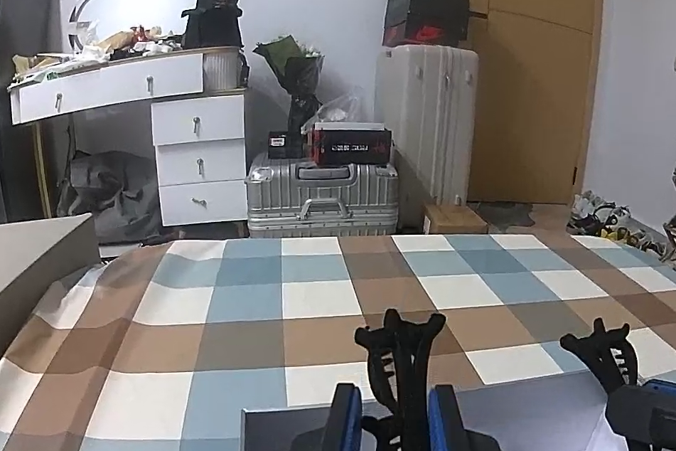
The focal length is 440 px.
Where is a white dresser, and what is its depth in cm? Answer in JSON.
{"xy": [197, 126], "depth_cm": 132.5}
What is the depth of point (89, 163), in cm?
144.3
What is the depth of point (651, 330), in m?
0.356
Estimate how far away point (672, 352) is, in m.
0.325
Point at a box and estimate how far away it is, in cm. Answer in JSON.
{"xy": [442, 220], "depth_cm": 141.5}
